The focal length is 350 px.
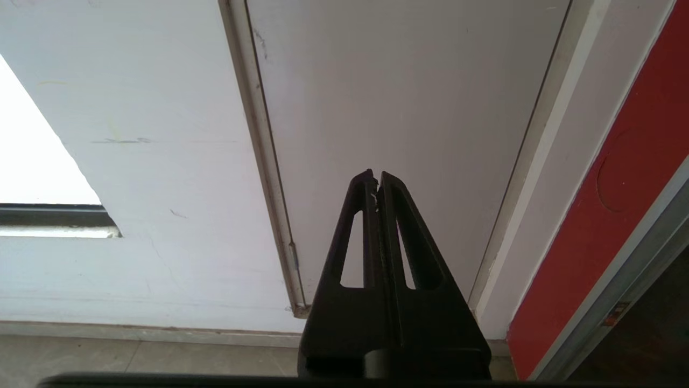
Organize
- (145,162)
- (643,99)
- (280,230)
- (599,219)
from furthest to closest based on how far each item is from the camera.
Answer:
(280,230) > (145,162) > (599,219) > (643,99)

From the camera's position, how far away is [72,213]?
91.4 centimetres

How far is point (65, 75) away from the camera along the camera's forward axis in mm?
610

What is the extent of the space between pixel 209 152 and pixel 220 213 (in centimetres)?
16.6

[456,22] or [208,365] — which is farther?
[208,365]

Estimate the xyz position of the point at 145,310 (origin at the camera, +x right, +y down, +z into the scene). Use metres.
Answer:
(-0.632, 0.355, 1.107)

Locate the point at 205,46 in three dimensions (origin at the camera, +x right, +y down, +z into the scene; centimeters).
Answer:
(-22.5, -24.6, 56.6)

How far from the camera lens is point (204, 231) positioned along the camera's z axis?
0.847 metres

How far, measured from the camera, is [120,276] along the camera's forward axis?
99.3 cm

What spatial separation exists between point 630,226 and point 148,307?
4.042 ft

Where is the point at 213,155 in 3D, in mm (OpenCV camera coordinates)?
(-261, -86, 702)

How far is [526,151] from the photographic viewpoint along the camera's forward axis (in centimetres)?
68.8

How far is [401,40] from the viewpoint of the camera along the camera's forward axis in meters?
0.573

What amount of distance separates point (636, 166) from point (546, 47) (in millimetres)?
235

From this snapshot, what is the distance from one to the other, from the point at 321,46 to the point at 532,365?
0.894m

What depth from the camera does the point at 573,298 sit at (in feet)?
2.308

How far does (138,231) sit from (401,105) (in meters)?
0.701

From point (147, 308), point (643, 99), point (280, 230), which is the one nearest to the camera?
point (643, 99)

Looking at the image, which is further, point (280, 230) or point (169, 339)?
point (169, 339)

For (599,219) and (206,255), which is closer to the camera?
(599,219)

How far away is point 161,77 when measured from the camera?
1.978ft

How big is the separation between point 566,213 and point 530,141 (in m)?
0.186

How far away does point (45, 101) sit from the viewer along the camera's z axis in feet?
2.116
